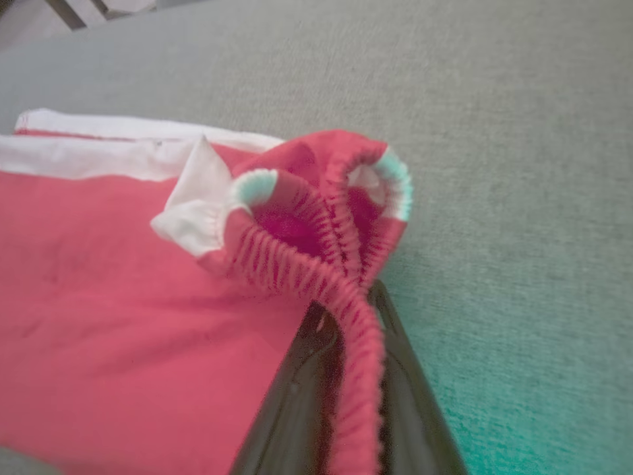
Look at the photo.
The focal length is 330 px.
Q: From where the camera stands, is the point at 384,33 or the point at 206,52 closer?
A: That would be the point at 384,33.
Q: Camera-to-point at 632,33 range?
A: It's about 5.7 inches away.
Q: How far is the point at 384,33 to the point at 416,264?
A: My estimate is 5.9 inches.
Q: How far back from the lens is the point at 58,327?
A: It's 6.0 inches away.
